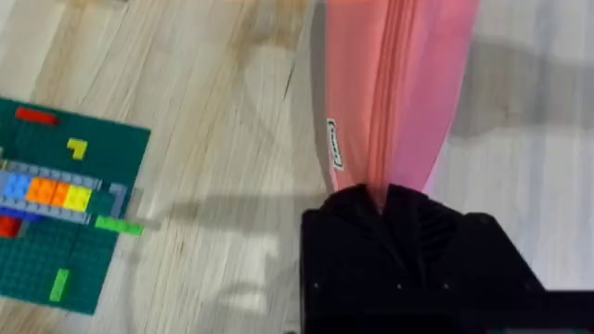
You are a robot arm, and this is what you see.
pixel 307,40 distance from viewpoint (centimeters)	33
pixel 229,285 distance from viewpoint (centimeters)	29
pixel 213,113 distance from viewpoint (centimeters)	31
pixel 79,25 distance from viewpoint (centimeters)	33
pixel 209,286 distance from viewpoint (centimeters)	29
